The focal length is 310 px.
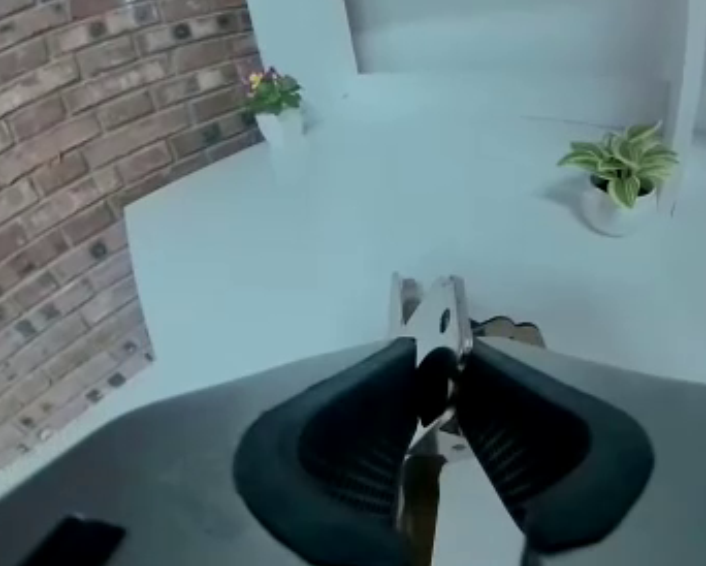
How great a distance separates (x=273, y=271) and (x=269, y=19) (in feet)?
1.78

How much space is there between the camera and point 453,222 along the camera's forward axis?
0.886 ft

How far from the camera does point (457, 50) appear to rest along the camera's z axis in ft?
1.61

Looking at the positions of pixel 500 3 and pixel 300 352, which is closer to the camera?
pixel 300 352

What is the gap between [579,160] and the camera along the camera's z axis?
17.0 centimetres

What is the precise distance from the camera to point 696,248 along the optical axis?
152mm

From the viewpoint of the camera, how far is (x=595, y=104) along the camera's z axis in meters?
0.31

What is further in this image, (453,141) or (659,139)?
(453,141)

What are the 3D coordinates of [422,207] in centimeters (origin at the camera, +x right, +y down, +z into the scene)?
(6.8, -7.4, 30.0)

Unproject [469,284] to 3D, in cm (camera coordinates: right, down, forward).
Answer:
(8.2, 0.3, 21.5)

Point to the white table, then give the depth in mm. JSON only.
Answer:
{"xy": [380, 199], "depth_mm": 332}

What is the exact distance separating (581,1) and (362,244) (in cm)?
52.9

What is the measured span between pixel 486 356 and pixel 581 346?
110 millimetres

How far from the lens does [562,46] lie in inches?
13.61

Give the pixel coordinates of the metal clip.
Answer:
(430, 317)

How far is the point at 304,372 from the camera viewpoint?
0.301 feet

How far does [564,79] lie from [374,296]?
43.7cm

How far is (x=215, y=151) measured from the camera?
69.2 centimetres

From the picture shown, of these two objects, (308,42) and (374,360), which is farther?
(308,42)
